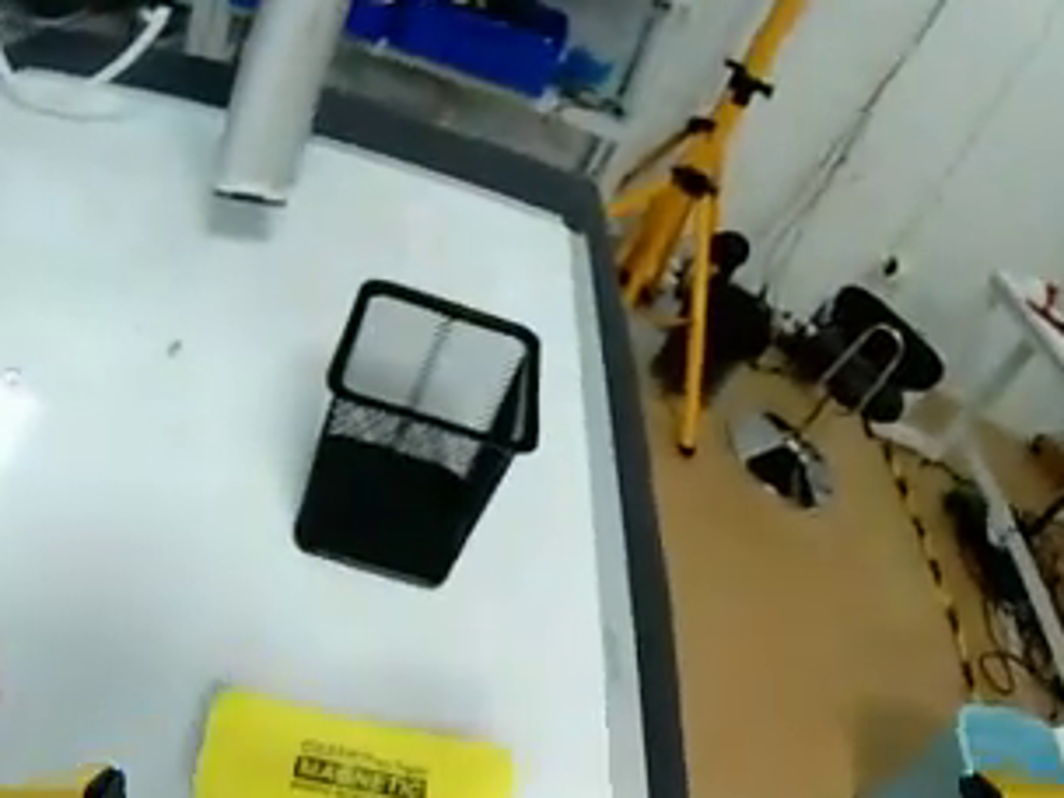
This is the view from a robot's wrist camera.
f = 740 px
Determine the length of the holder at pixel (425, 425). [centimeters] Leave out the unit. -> 12
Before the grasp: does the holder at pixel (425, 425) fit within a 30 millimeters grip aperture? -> Nope
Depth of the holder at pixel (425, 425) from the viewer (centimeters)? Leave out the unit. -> 25
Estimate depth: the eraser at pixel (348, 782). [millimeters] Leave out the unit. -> 224
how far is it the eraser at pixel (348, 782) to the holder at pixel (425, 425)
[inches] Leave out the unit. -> 5
